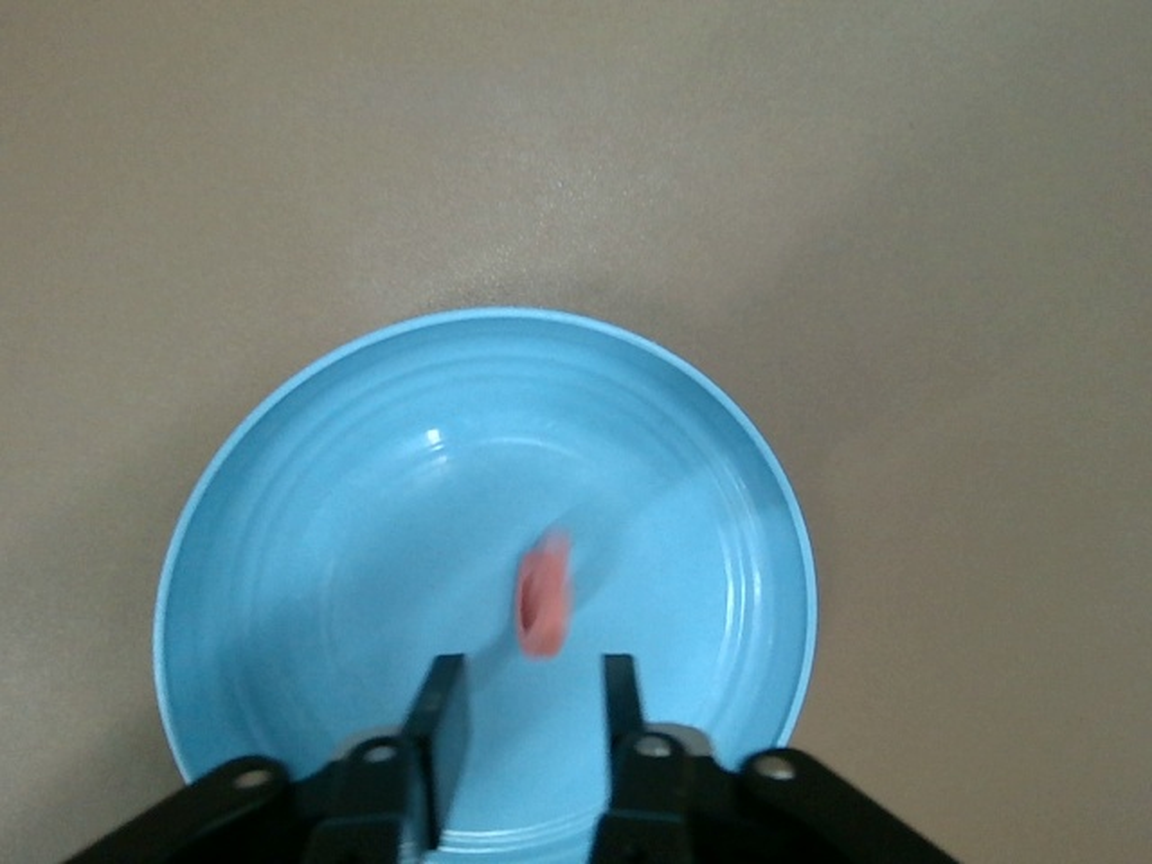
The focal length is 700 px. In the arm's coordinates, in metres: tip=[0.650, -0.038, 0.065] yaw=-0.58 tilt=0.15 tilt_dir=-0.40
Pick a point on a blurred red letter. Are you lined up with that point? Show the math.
Blurred red letter: at (542, 600)
Where the gripper would land: (516, 599)
Offset right in the picture ~ 0.009 m
Offset up in the picture ~ 0.000 m
Picture right, in the arm's axes = (cos(yaw), sin(yaw)) = (cos(-0.58), sin(-0.58)) = (0.836, -0.548)
Picture up, in the arm's axes = (-sin(yaw), cos(yaw)) = (0.548, 0.836)
Move = offset right * picture right + offset up * picture up = 0.009 * (0.836, -0.548) + 0.000 * (0.548, 0.836) = (0.008, -0.005) m
Goal = tip + move = (0.650, -0.038) + (0.008, -0.005) = (0.658, -0.043) m
Distance to move = sqrt(0.008**2 + (-0.005)**2) = 0.009 m
Lined up (within 0.02 m)? 0.009 < 0.02, so yes
